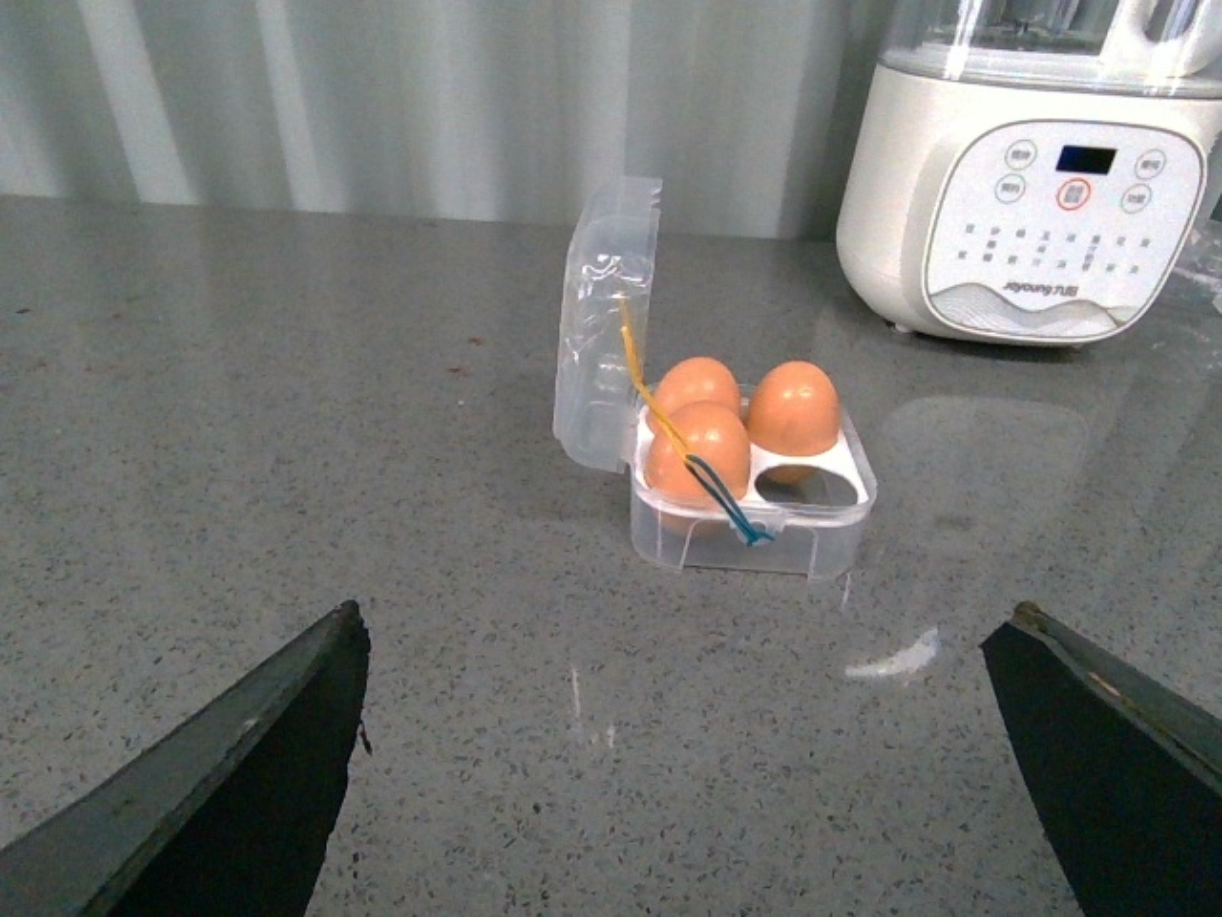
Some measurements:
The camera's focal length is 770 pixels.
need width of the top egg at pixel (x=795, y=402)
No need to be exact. 4 centimetres
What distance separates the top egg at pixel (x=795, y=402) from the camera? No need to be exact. 33 centimetres
